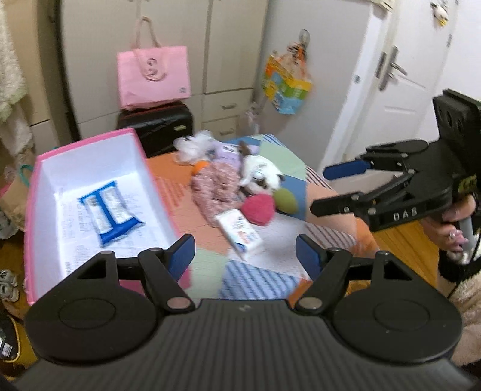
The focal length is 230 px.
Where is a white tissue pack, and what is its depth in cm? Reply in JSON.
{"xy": [240, 235], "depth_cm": 34.6}
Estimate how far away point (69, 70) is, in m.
0.656
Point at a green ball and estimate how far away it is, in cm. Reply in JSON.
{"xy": [286, 200], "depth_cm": 40.1}
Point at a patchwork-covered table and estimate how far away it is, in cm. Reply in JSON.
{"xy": [258, 283], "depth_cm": 31.3}
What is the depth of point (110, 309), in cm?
5.1
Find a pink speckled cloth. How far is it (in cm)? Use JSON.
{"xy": [213, 186], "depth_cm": 40.3}
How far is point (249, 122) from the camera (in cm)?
136.5
